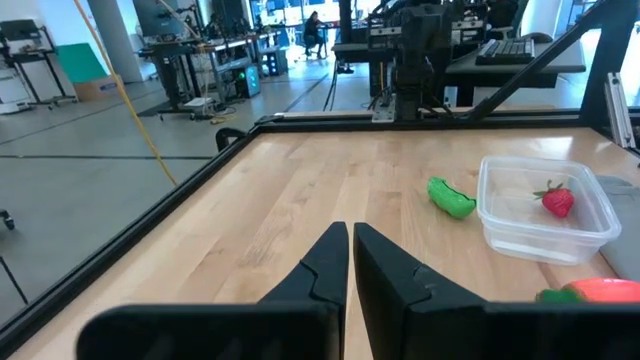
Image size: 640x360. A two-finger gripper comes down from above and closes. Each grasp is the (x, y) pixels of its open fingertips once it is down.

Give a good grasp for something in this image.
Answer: [[457, 196], [502, 204]]

